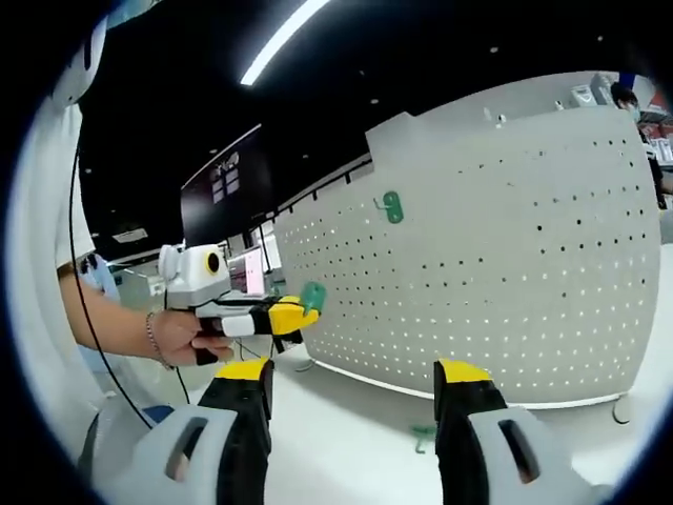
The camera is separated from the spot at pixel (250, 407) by 6.3 centimeters.
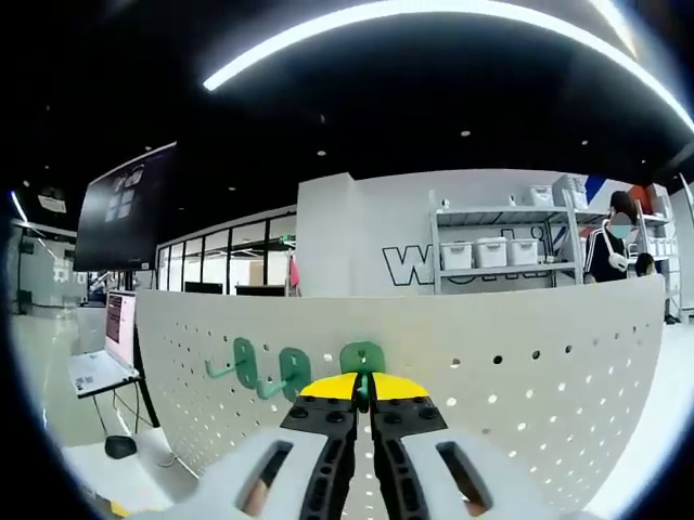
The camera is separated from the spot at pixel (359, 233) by 275.8 centimeters.
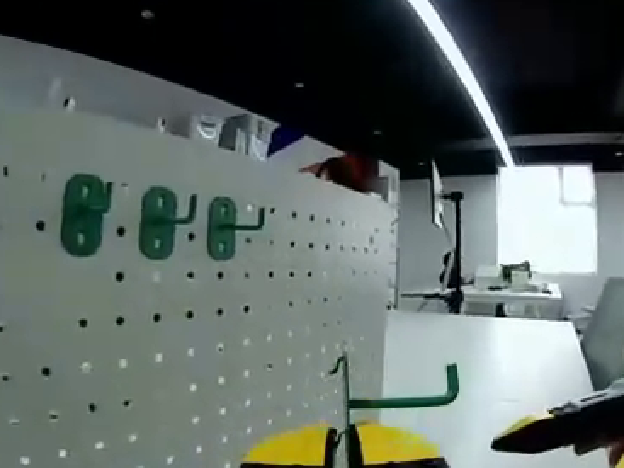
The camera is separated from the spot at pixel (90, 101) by 217.0 centimeters.
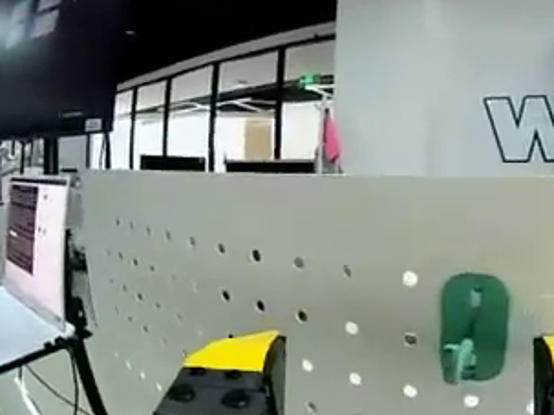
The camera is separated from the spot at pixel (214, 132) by 455.9 centimeters.
